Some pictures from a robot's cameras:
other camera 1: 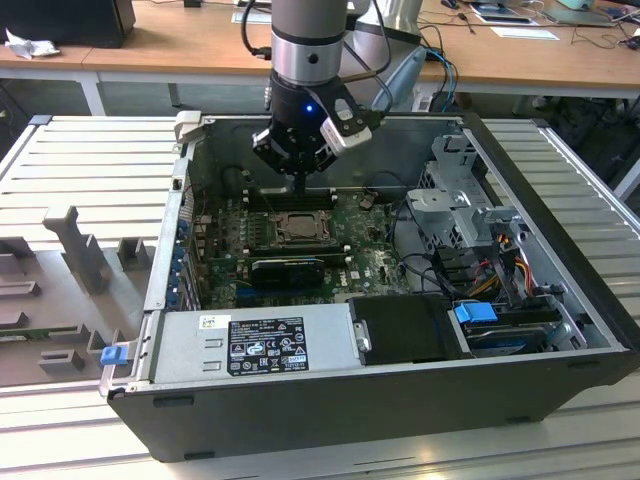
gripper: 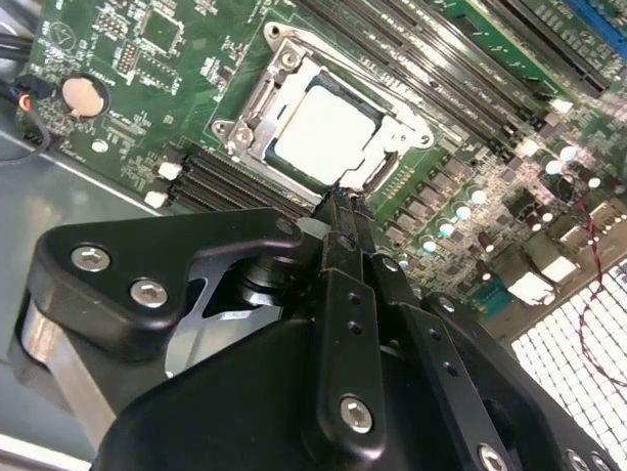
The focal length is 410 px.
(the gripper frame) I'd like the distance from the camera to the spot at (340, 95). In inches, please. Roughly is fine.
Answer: 8 in.
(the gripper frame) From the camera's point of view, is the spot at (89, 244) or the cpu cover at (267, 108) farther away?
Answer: The cpu cover at (267, 108).
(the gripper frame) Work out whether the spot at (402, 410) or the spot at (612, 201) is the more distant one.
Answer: The spot at (612, 201).
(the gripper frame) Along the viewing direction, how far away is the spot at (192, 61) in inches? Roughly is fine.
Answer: 8 in.
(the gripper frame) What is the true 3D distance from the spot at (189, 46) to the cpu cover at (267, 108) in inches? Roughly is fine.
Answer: 2 in.
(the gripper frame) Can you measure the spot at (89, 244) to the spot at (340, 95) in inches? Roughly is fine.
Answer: 6 in.
